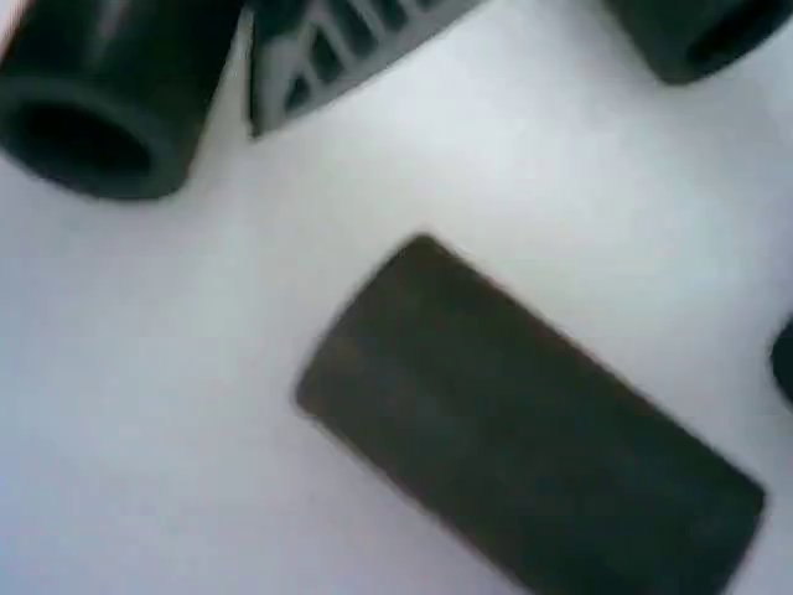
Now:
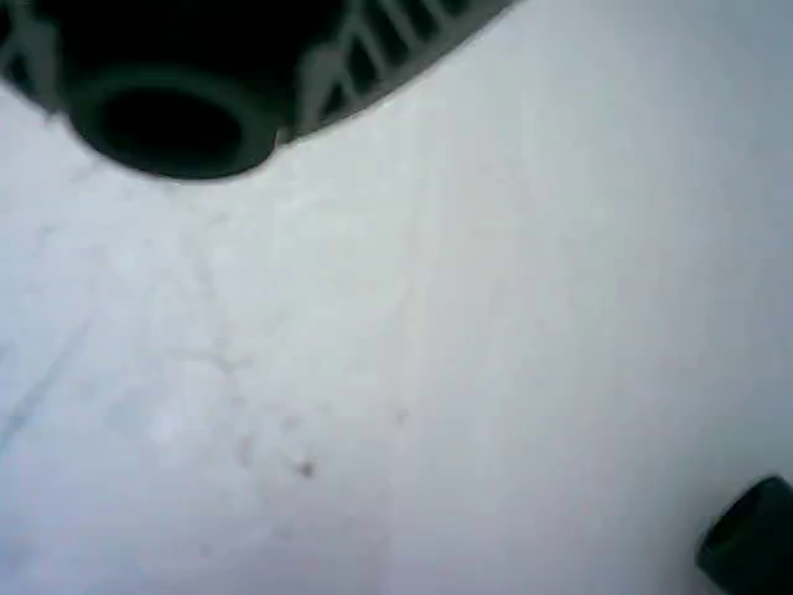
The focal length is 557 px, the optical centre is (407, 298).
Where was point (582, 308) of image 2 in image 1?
out of view
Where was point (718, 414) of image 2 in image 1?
out of view
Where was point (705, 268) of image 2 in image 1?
out of view
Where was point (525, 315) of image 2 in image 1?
out of view
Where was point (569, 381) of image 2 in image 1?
out of view
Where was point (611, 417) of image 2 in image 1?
out of view
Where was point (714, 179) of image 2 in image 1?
out of view
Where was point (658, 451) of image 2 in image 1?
out of view
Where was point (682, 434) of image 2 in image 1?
out of view
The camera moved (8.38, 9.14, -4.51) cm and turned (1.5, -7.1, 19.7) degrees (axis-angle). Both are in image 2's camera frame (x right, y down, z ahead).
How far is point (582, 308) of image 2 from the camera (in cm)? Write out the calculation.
Match in image 1: out of view, so can't triangulate
Depth ≈ 21.3 cm
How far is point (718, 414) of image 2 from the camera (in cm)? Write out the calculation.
Match in image 1: out of view, so can't triangulate
Depth ≈ 22.6 cm
